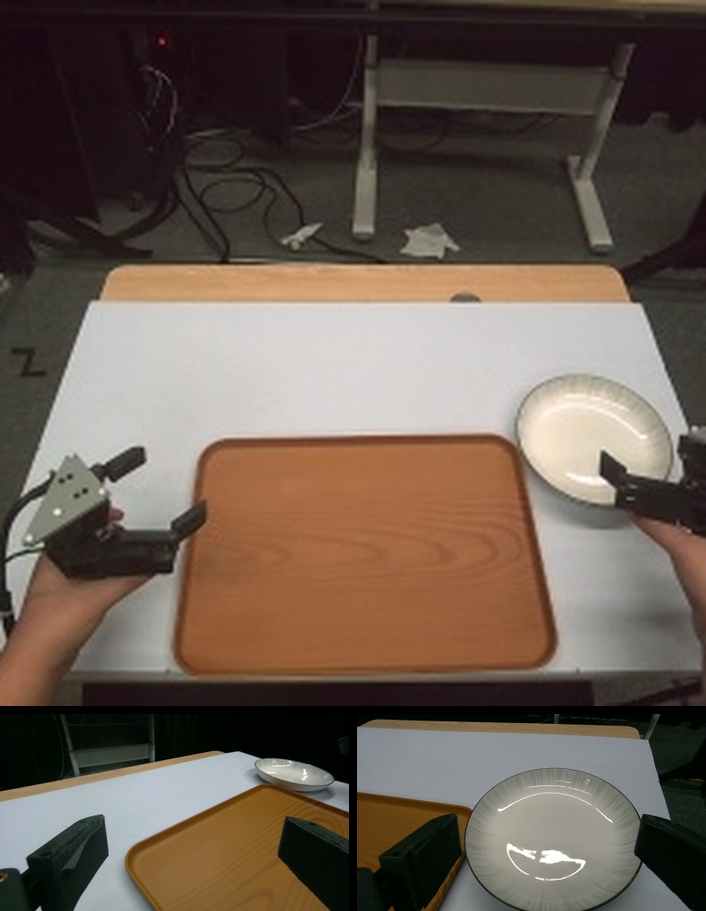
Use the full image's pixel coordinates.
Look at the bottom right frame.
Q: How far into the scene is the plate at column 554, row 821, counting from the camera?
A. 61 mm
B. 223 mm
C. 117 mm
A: B
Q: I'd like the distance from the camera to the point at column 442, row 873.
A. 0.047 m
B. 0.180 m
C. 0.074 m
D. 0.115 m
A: C
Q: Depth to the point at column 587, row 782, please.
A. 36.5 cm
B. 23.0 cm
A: B
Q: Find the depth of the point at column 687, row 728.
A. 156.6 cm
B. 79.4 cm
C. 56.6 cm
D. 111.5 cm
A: A
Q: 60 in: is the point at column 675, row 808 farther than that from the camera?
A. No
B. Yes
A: A
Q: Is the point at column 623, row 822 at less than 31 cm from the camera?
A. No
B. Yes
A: B
